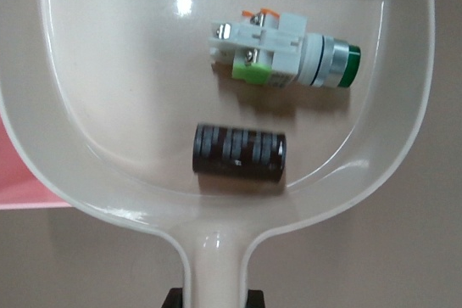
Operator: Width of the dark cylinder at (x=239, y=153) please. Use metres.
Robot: Around 0.026 metres across.
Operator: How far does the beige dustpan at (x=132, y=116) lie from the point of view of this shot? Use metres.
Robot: Roughly 0.176 metres.
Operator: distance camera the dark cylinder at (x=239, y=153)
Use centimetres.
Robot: The camera is 16.6 centimetres from the dark cylinder at (x=239, y=153).
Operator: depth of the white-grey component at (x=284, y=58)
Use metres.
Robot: Looks like 0.163 metres.
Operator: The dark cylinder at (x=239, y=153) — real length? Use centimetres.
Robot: 4.7 centimetres, roughly.
